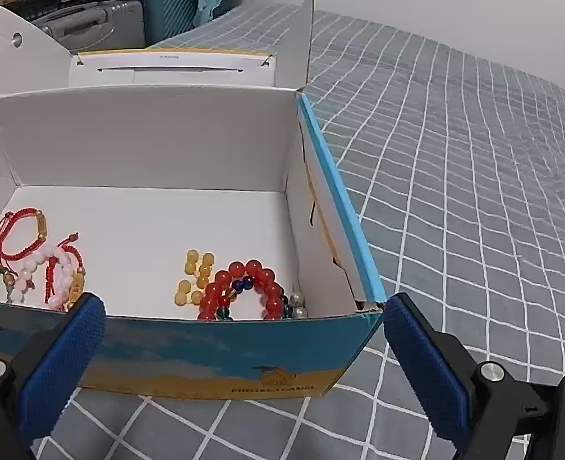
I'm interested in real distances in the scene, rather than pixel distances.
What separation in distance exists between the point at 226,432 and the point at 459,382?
0.176 meters

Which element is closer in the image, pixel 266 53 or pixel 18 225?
pixel 18 225

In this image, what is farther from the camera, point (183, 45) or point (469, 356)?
point (183, 45)

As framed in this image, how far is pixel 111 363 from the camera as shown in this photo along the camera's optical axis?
6.37 inches

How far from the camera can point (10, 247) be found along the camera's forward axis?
10.43 inches

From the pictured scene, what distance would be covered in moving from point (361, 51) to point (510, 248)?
0.735m

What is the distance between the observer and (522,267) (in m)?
0.331

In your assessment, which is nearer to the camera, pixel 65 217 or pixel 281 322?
pixel 281 322

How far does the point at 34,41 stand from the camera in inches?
12.54

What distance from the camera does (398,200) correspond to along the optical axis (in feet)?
1.302

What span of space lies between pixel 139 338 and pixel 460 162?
53.4cm

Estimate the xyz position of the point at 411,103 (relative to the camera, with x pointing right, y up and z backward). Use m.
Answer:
(0.285, 0.267, -0.678)

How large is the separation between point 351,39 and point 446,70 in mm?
301

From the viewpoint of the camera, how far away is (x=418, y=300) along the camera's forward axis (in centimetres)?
28.8

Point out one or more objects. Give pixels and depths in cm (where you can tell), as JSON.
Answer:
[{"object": "open cardboard box", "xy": [217, 359], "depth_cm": 16.0}, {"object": "red cord bracelet", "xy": [18, 235]}, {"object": "red bead bracelet", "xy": [245, 286]}, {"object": "pink-white bead bracelet", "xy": [43, 269]}, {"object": "grey checked cover", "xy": [492, 185], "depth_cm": 46.9}]

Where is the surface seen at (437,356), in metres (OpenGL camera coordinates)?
(0.041, -0.033, -0.080)

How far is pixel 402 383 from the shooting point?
0.234m

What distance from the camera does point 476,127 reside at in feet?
2.083
